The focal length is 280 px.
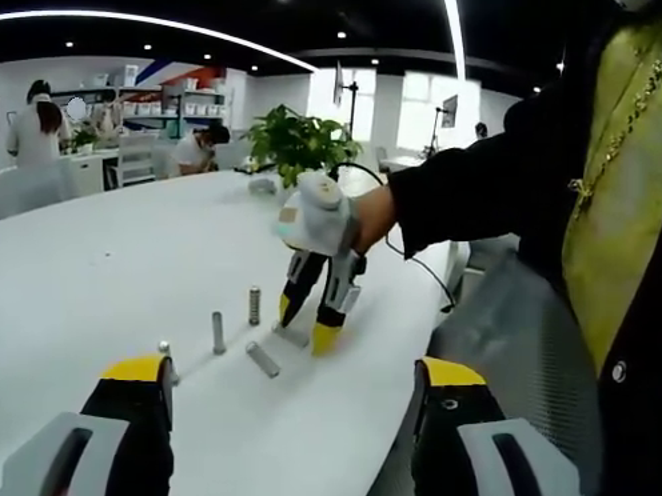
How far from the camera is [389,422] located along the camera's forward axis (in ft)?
0.828

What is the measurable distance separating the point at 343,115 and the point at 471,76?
273.8cm

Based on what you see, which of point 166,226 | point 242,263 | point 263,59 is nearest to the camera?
point 242,263

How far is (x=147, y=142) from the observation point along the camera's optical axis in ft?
8.406

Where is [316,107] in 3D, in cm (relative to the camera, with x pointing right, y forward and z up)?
(-25.2, 565.4, 307.8)

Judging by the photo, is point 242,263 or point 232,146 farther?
point 232,146

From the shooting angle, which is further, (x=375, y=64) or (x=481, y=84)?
(x=375, y=64)

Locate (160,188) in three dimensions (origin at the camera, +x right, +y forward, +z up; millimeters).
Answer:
(-696, 994, 240)

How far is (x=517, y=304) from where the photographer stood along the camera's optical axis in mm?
267

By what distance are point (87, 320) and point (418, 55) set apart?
5.122 metres

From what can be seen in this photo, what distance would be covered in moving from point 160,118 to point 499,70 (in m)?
6.204

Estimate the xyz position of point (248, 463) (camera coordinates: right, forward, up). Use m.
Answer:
(-0.064, 0.187, -0.192)

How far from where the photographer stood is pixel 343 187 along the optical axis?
4.470ft

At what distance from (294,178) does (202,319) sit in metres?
0.645

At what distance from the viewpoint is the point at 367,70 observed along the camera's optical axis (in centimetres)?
508.1

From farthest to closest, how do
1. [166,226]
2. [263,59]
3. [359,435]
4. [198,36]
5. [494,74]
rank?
[263,59] → [198,36] → [494,74] → [166,226] → [359,435]

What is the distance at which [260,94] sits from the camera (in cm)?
615.3

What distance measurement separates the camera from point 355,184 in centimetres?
146.2

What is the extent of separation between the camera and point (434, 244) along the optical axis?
0.757m

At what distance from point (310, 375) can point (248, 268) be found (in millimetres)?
268

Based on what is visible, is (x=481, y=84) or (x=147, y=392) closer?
(x=147, y=392)

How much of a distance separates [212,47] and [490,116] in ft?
19.070

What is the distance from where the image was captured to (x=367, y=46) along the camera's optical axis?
13.360ft
